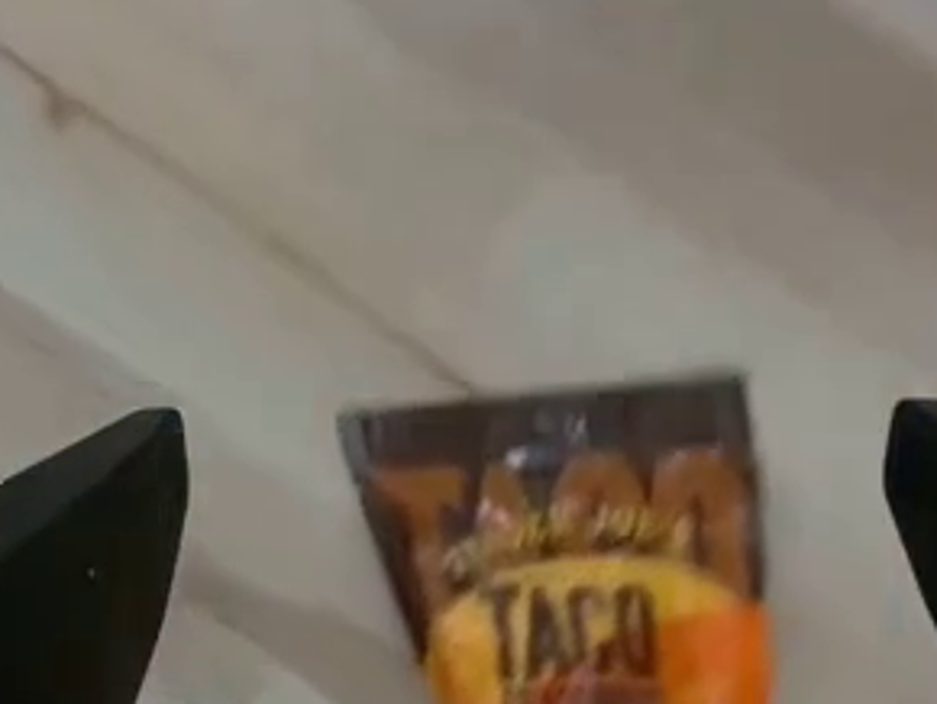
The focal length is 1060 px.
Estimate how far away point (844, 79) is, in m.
0.171
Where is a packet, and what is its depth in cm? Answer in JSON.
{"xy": [567, 521], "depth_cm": 19.8}
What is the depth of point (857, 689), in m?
0.207
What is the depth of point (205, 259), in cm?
20.7
